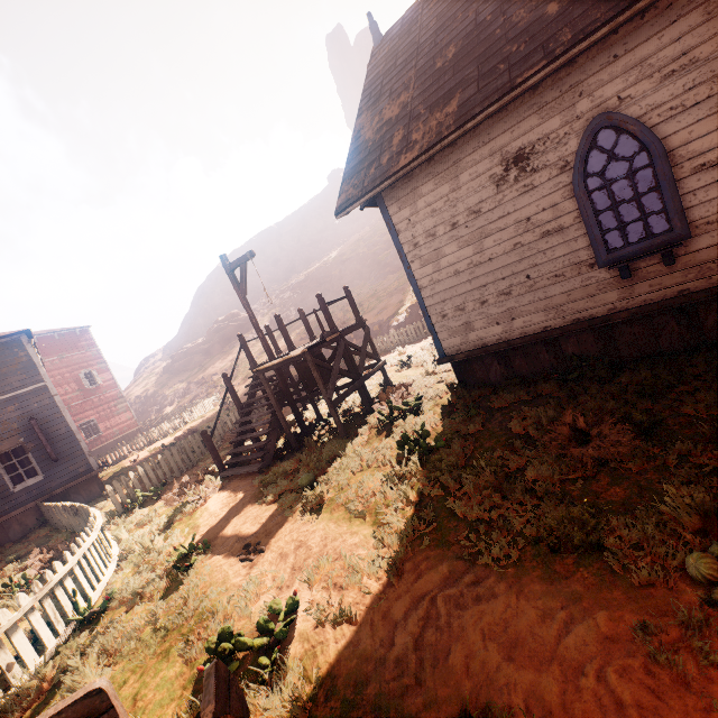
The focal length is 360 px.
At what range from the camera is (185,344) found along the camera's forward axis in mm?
63156

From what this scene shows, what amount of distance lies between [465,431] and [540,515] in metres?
2.63

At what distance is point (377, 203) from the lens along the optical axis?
7.99 meters

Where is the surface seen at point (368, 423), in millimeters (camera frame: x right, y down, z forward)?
(241, 1633, 9086)

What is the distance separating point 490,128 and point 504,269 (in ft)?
8.11

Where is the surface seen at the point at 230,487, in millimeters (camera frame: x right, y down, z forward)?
(-3103, 3103, 8672)

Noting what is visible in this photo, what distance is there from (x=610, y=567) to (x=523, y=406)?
3.43 m

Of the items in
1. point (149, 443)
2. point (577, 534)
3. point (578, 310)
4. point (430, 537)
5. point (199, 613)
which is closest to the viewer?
point (577, 534)

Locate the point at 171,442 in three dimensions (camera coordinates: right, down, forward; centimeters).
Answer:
(-1220, 543, 2331)

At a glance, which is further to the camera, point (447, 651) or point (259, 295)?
point (259, 295)

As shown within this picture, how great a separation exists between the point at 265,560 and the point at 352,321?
26322mm

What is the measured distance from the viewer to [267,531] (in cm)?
601

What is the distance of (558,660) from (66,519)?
13.8m

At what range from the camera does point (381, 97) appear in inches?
360

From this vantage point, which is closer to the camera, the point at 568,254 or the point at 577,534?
the point at 577,534

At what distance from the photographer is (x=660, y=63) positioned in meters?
4.93

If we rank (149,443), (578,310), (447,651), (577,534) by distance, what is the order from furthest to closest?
(149,443) → (578,310) → (577,534) → (447,651)

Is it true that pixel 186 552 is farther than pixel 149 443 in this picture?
No

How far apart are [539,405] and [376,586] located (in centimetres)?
418

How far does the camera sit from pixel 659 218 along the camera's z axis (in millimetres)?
12781

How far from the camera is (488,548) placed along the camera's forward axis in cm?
370

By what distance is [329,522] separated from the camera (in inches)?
215

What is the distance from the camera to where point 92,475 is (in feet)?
47.8
